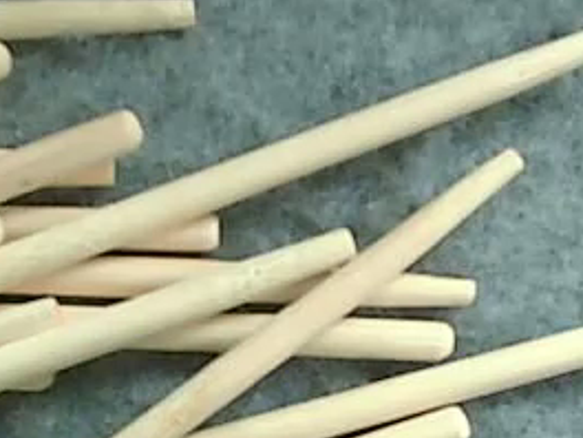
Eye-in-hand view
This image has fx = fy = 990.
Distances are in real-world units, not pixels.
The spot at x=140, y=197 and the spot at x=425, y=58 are five centimetres apart.
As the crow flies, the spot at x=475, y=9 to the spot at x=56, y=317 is eight centimetres.
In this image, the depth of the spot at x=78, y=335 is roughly thirteen centimetres.
